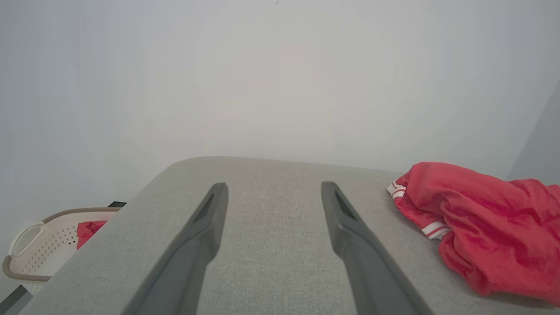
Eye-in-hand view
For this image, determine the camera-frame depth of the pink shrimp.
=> no pink shrimp in view
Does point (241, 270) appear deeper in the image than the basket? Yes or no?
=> no
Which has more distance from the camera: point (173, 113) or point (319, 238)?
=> point (173, 113)
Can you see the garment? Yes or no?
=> yes
